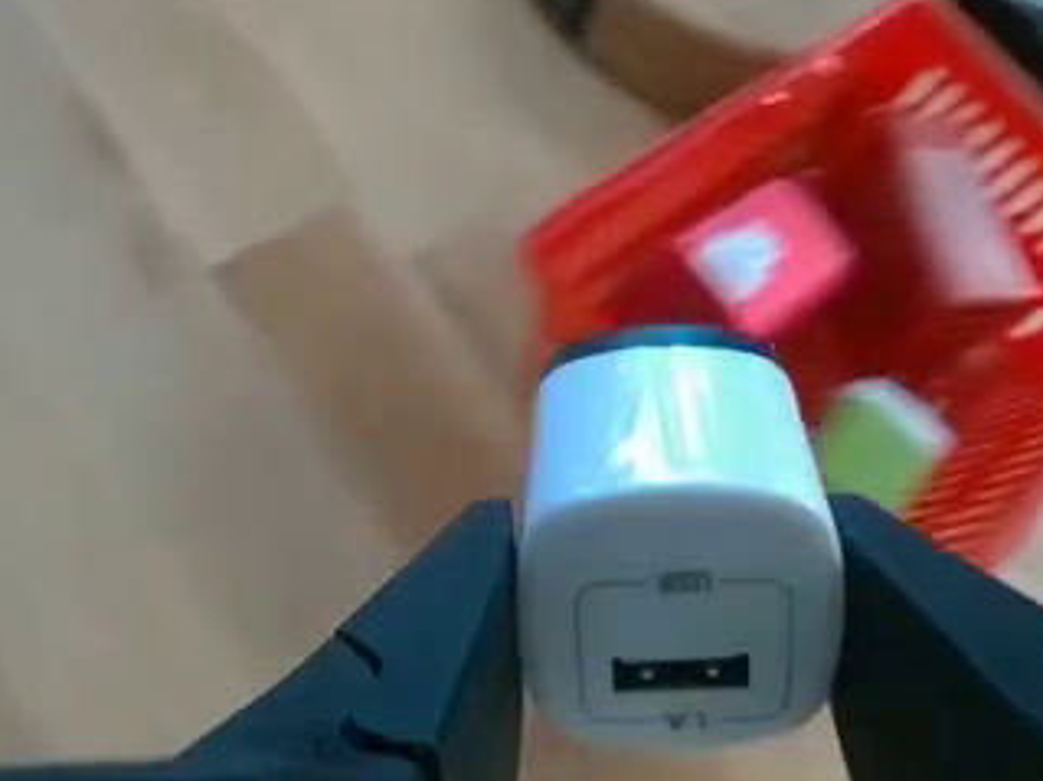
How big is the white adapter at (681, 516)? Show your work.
Real size ≈ 3.8 cm
Edges: (681, 348), (681, 743)
Apparent size = 743 - 348 = 395 px
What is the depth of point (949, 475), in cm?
26.8
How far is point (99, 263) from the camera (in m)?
0.24
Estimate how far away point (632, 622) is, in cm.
9.3
